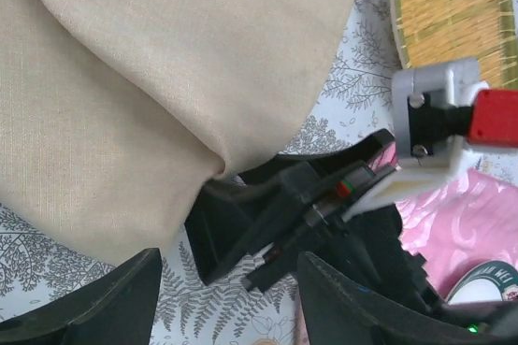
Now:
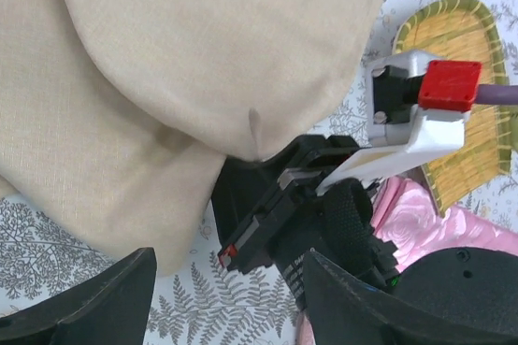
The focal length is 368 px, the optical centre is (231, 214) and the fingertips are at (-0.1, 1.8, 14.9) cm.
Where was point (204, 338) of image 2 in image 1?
[198, 321]
